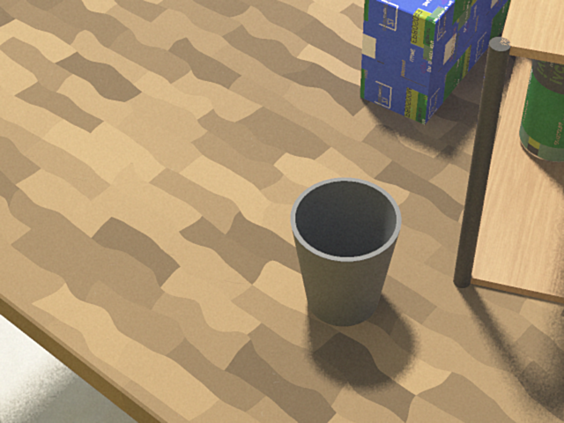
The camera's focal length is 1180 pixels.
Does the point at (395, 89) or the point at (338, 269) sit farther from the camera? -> The point at (395, 89).
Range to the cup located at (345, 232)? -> Around 0.80 m.
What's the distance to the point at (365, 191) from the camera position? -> Around 0.77 m.
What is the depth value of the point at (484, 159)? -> Around 0.72 m.
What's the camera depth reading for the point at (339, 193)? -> Around 0.77 m.
